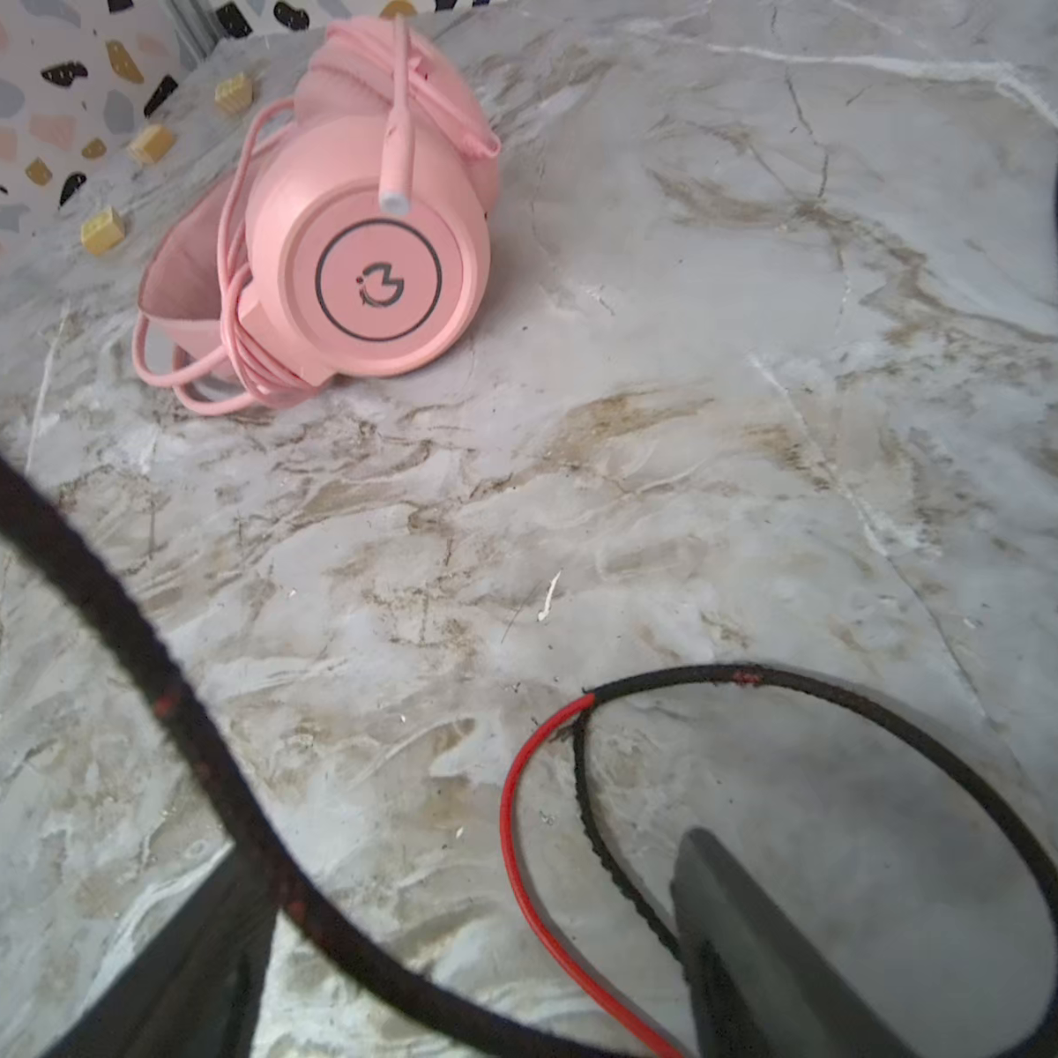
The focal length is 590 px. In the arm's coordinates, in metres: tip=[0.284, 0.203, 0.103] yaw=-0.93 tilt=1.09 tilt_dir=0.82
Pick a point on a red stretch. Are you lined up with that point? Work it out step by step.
Red stretch: at (508, 826)
Where the gripper would land if it went straight down: (577, 899)
Offset right in the picture ≈ -0.018 m
Offset up in the picture ≈ 0.018 m
Picture right, in the arm's axes = (cos(yaw), sin(yaw)) = (cos(-0.93), sin(-0.93)) = (0.598, -0.802)
Picture up, in the arm's axes = (-sin(yaw), cos(yaw)) = (0.802, 0.598)
Move = offset right · picture right + offset up · picture up = -0.018 · (0.598, -0.802) + 0.018 · (0.802, 0.598) = (0.004, 0.025) m
Target = tip + move = (0.284, 0.203) + (0.004, 0.025) = (0.288, 0.228) m
Distance to move = √(0.004² + 0.025²) = 0.025 m
Lined up (within 0.02 m)? 0.025 ≥ 0.02, so no
